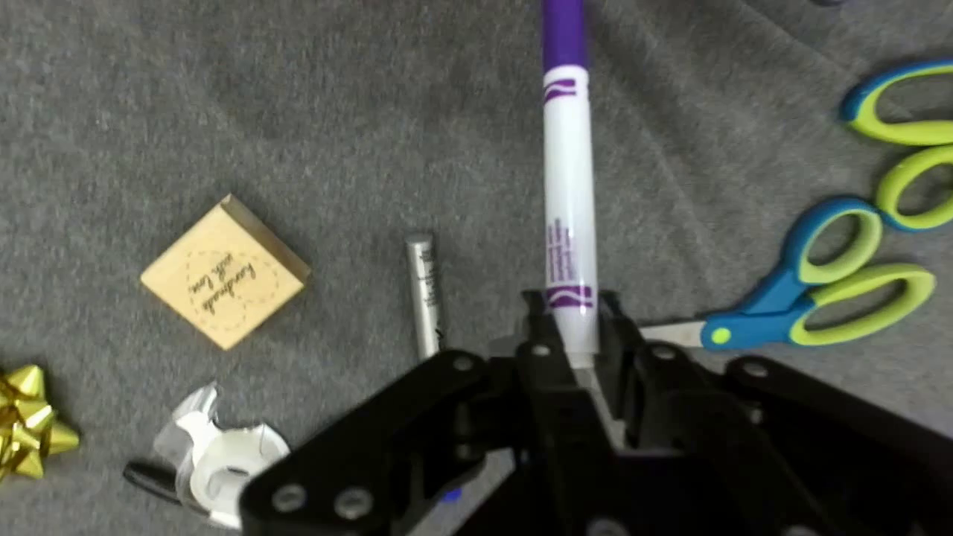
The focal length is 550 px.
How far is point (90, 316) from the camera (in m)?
0.273
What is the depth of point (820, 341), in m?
0.299
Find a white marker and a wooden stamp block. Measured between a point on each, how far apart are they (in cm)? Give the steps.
White marker: pixel (569, 172), depth ≈ 16.5 cm
Wooden stamp block: pixel (222, 275), depth ≈ 24.5 cm
Gap in the image plane ≈ 14.5 cm
Depth gap = 24.5 − 16.5 = 8.0 cm
Total distance = √(gap in the image plane² + depth gap²) = √(14.5² + 8.0²) = 16.6 cm
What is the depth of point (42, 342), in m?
0.276
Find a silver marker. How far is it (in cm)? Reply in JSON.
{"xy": [424, 295], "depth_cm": 27.4}
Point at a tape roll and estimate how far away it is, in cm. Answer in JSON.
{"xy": [231, 468], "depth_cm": 29.7}
